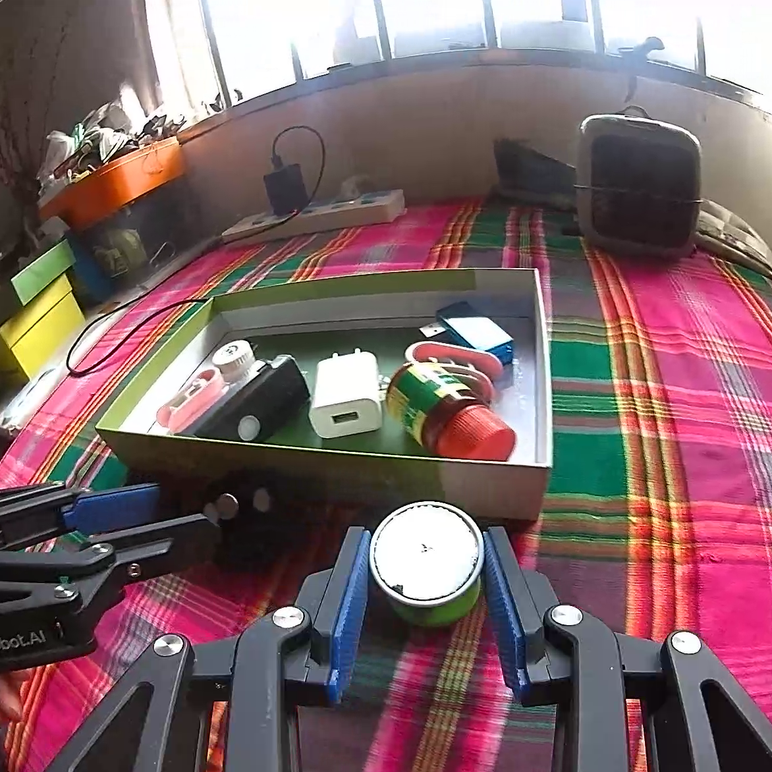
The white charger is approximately 3 centimetres in width.
